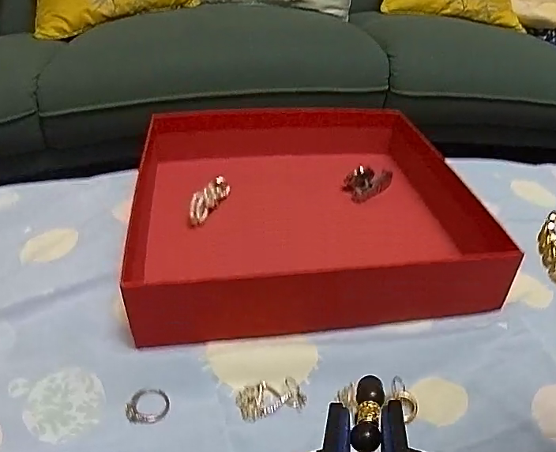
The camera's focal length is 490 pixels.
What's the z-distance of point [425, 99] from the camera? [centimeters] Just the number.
97.3
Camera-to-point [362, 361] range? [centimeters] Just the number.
26.6
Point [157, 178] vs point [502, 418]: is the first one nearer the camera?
no
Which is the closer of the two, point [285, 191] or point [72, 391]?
point [72, 391]
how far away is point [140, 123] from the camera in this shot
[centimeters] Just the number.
89.7
